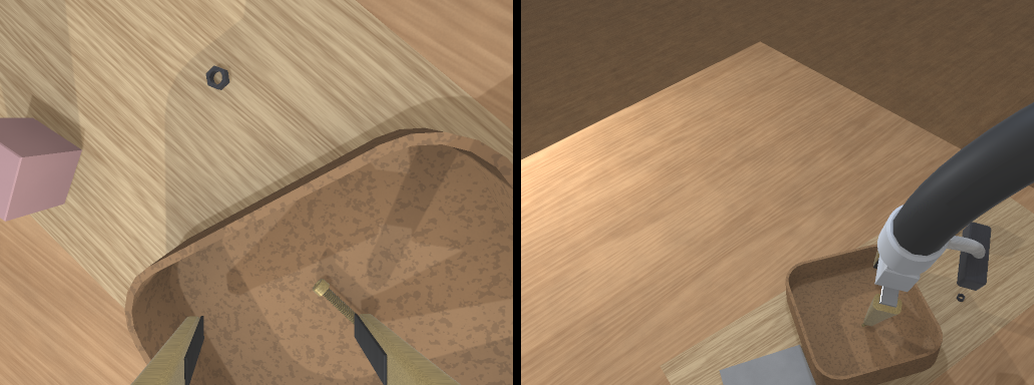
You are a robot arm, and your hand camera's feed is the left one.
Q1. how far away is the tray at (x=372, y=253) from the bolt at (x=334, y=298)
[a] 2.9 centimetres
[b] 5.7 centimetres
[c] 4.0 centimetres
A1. a

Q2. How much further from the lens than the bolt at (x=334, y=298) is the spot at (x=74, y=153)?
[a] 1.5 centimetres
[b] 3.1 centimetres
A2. b

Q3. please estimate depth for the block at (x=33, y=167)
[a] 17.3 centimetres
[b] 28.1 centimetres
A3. a

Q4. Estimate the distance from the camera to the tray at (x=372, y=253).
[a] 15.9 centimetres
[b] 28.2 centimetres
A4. a

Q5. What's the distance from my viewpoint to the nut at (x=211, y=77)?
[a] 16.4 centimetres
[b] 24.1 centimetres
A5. a

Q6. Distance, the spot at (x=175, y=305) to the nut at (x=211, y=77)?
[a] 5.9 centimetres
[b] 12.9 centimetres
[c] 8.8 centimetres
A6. b

